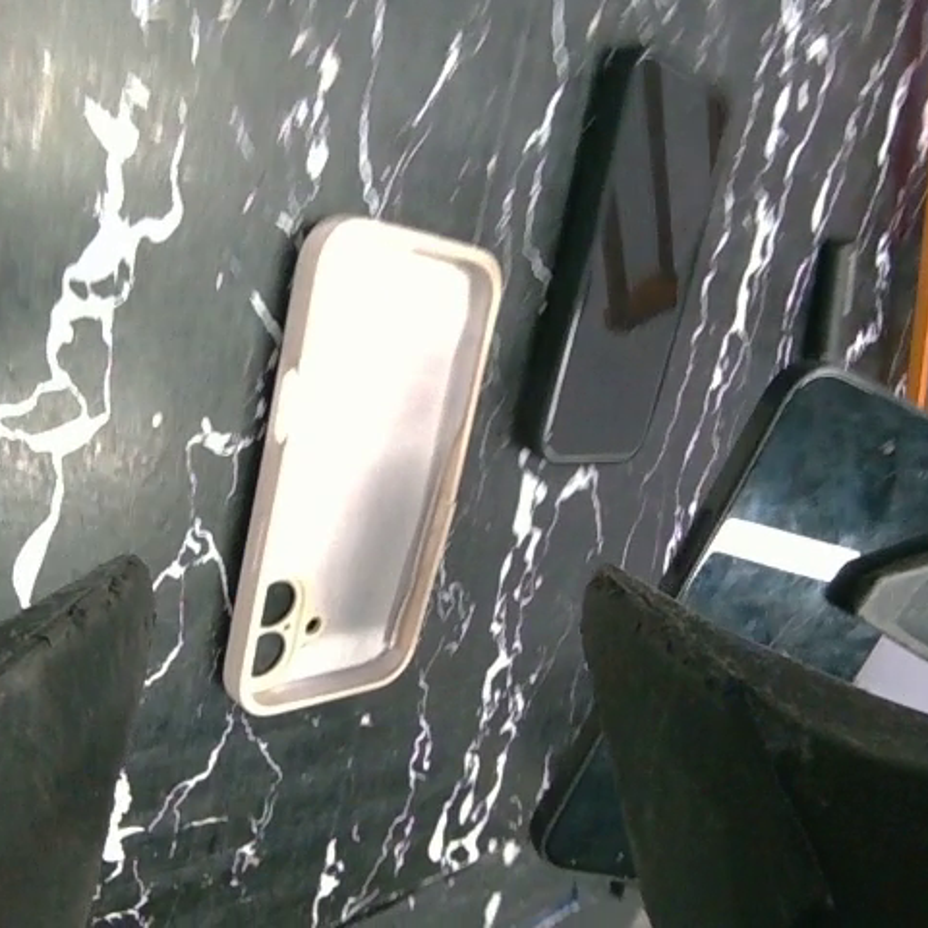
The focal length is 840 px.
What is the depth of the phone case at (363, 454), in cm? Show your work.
Actual size ≈ 15.4 cm
Endpoints: (314, 704), (409, 228)
Apparent size = √((409 − 314)² + (704 − 228)²) = 485 px
Distance = focal length × actual size / apparent size = 840 × 15.4 / 485 = 26.7 cm
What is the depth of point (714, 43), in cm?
32.3
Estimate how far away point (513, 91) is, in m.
0.264
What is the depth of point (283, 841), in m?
0.303
